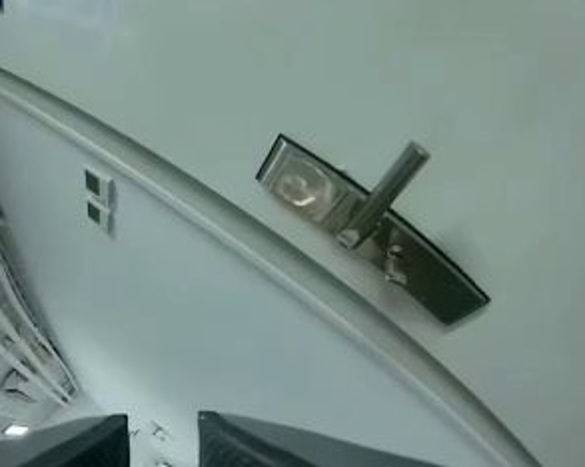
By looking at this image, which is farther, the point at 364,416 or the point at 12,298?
the point at 12,298

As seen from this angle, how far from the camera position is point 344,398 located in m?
0.743

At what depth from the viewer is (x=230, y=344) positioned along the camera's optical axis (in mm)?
815

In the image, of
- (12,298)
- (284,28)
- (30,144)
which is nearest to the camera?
(284,28)

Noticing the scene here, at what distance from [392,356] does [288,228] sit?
1.034 ft

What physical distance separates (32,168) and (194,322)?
0.719 m

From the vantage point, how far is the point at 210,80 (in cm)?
38.0

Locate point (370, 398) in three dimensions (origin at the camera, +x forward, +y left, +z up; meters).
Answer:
(0.699, -0.207, -0.376)

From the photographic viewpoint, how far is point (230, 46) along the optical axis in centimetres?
35.0

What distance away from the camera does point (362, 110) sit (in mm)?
361

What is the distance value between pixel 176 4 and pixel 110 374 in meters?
2.179

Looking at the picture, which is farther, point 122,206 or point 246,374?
point 246,374

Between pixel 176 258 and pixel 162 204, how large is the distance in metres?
0.154

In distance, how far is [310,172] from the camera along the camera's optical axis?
408 mm

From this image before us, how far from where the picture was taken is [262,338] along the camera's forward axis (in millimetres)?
737

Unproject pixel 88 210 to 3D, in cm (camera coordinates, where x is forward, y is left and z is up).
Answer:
(70.9, 55.1, 7.9)

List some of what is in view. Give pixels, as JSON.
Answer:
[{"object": "lock plate", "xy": [370, 226]}]

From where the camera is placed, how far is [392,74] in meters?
0.332
